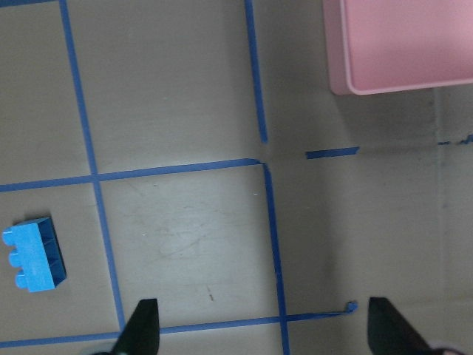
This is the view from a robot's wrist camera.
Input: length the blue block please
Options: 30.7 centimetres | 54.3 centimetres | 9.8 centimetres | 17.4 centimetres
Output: 9.8 centimetres
